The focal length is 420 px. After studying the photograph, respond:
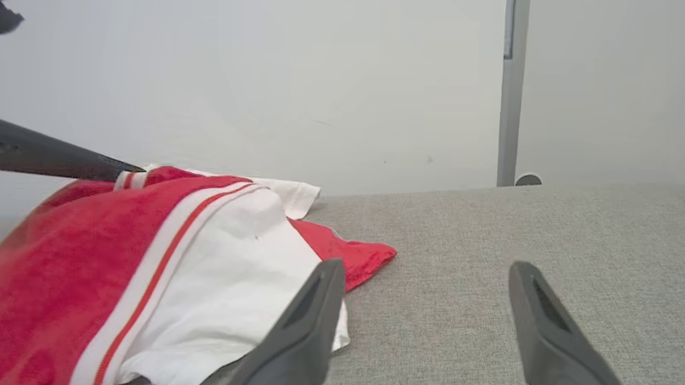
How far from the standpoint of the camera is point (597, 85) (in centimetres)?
55.5

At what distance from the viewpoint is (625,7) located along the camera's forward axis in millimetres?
502

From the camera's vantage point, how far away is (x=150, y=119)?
2.088 ft

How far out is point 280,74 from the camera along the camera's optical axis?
590 mm

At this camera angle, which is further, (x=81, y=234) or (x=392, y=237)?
(x=392, y=237)

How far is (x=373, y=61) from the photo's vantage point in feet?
1.86

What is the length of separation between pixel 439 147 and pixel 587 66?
0.784 ft

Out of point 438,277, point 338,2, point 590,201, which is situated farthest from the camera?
point 338,2

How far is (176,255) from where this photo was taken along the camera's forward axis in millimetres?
258

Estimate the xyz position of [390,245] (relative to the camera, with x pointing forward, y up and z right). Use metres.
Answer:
(0.328, -0.041, 0.037)

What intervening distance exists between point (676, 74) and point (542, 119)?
20.2 centimetres

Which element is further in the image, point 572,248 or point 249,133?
point 249,133

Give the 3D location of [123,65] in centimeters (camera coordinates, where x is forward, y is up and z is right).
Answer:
(60.5, 16.6, -28.2)

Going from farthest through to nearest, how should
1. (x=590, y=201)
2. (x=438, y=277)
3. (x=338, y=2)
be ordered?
(x=338, y=2), (x=590, y=201), (x=438, y=277)

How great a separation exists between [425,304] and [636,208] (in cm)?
23.5

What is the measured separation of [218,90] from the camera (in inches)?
23.96

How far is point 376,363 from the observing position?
22.9 cm

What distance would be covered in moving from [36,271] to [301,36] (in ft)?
1.35

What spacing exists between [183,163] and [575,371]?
658mm

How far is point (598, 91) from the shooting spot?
0.56 metres

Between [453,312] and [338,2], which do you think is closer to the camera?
[453,312]

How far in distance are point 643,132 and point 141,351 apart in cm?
68.2

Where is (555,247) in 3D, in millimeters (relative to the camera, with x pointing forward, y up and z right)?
(302, -42, 163)
